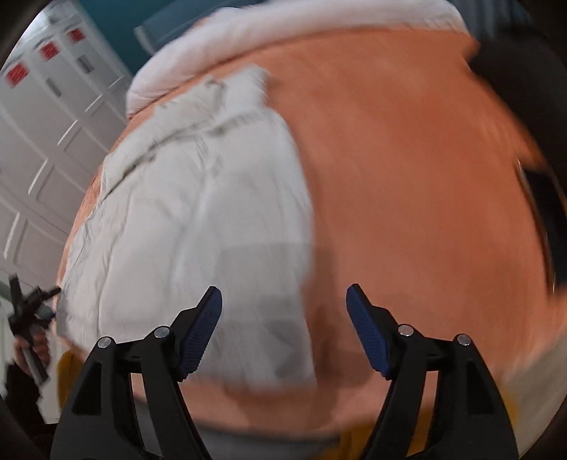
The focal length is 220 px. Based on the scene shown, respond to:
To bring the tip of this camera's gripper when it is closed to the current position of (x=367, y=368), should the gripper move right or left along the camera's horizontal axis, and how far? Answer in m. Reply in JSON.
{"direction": "right", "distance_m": 0.063}

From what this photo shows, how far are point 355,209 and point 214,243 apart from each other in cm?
14.1

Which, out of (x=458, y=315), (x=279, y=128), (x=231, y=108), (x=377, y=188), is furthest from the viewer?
(x=231, y=108)

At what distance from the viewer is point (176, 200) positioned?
0.240 m

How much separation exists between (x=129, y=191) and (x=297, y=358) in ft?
1.186

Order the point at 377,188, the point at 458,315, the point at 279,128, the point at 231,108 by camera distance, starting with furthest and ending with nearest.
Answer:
the point at 231,108 → the point at 279,128 → the point at 377,188 → the point at 458,315

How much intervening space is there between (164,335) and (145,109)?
1.173 meters

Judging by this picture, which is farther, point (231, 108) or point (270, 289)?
point (231, 108)

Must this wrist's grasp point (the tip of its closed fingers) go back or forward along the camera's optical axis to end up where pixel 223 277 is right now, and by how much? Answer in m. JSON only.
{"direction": "forward", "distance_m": 0.049}

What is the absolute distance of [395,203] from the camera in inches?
7.80

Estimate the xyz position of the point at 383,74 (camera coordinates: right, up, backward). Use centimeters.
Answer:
(19.6, 30.5, -31.2)

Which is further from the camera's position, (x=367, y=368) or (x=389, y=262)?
(x=389, y=262)

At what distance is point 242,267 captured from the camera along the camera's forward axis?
0.589 feet

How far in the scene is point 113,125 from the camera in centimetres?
120.8

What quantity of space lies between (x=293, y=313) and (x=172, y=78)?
1.038 meters

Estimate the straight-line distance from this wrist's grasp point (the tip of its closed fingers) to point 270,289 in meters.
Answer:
0.037

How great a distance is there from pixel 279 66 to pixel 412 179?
1.584ft

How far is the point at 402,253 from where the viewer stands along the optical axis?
0.175 metres

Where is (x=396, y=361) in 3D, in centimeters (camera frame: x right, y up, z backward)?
(4.1, -4.7, -6.1)

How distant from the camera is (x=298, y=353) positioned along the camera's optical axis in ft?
0.452

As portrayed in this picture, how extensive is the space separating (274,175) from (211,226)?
85 millimetres

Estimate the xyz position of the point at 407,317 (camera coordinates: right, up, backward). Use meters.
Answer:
(0.103, -0.072, -0.149)

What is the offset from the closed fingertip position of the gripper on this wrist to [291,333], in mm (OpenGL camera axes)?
(5, -36, -15)

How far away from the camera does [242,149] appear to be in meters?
0.267

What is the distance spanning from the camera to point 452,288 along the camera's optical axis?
0.144 m

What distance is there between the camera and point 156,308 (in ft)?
0.567

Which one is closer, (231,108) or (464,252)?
(464,252)
